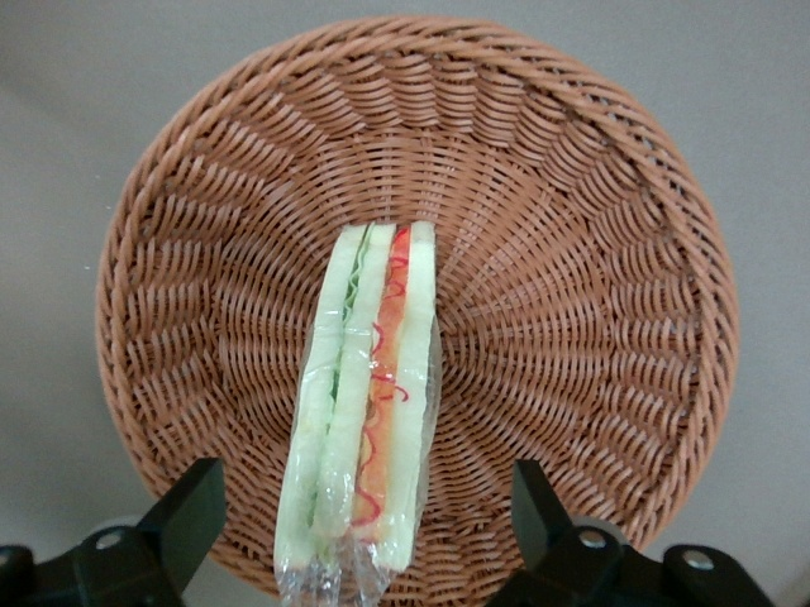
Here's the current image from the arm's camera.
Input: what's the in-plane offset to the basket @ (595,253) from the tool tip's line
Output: I'd say 0.108 m right and 0.066 m up.
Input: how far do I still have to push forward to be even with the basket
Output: Still 0.097 m.
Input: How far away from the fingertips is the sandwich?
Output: 0.032 m.
